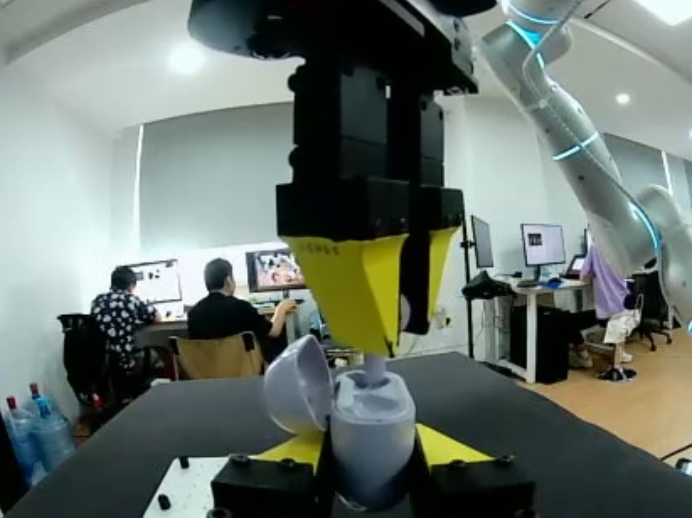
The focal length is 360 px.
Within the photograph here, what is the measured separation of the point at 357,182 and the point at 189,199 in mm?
3152

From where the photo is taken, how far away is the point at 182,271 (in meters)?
2.764

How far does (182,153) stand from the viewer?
9.453ft

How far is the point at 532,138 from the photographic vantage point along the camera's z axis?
10.067 feet

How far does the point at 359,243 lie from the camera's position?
2.83 inches

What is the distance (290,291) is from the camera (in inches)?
105.18

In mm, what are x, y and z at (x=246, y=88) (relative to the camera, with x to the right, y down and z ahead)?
(-840, -1436, 2645)

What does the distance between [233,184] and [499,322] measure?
2.548 meters

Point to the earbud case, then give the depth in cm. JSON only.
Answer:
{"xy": [372, 426], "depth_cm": 8.5}

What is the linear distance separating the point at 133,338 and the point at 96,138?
6.231 feet

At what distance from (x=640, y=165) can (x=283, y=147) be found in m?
4.402

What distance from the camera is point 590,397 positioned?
171.0cm

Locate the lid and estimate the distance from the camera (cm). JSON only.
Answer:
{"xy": [292, 384], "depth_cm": 10.0}

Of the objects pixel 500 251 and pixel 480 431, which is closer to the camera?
pixel 480 431

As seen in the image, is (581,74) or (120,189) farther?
(120,189)

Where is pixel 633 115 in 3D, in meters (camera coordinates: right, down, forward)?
(3.122, -1.727, 2.736)

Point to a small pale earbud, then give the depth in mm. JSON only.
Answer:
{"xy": [372, 372], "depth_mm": 102}

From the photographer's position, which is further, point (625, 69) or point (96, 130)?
point (96, 130)

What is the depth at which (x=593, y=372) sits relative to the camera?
210.6cm

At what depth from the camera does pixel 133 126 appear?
283.3 centimetres
